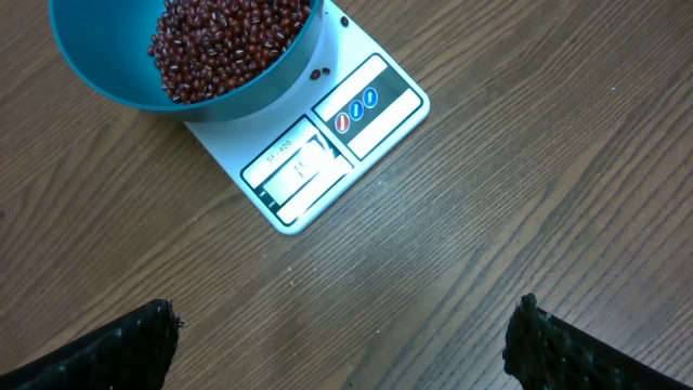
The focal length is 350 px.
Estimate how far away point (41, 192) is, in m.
0.300
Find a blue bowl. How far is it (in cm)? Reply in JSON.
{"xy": [104, 30], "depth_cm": 23.3}
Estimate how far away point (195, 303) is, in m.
0.272
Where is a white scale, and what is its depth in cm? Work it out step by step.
Pixel: (297, 151)
Edges: (236, 184), (386, 52)
Apparent span = √((386 - 236)² + (184 - 52)²) = 200 px
Physical span ≈ 15.2 cm
Distance = focal length × physical span / apparent span = 350 × 15.2 / 200 = 26.6 cm
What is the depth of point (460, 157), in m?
0.272
